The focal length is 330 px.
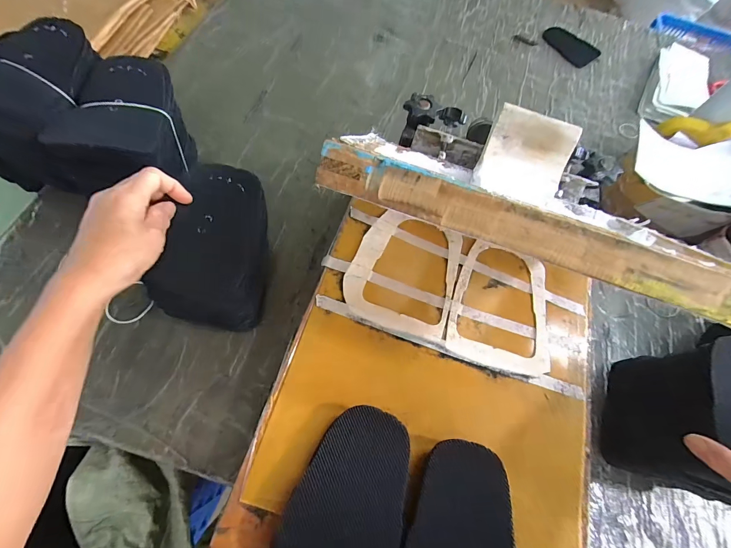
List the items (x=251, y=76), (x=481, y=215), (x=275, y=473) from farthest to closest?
1. (x=251, y=76)
2. (x=275, y=473)
3. (x=481, y=215)

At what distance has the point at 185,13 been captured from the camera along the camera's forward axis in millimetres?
669

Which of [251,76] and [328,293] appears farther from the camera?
[251,76]

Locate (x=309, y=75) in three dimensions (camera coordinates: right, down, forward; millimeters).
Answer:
(-106, -379, 634)

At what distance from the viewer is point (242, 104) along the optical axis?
23.42 inches

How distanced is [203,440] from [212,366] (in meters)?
0.081

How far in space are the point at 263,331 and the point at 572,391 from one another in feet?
1.282

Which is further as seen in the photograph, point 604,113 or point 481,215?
point 604,113

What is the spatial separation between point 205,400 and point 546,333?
431 mm

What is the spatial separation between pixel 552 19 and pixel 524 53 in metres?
0.164

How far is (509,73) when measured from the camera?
2.348 feet

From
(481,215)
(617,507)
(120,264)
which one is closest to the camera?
(481,215)

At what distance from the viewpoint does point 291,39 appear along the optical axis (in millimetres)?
662

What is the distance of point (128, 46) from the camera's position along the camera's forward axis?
0.588 meters

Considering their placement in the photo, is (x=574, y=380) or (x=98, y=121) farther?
(x=574, y=380)

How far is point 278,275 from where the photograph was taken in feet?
1.554

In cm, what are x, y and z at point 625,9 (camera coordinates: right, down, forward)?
(156.3, -159.2, 199.6)

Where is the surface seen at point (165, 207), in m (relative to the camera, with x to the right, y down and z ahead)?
(-0.191, -0.063, 0.318)

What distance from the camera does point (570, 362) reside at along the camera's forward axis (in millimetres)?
421

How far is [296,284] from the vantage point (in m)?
0.472

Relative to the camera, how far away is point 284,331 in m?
0.435

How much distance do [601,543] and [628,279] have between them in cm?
35.8

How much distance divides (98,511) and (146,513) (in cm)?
5.6
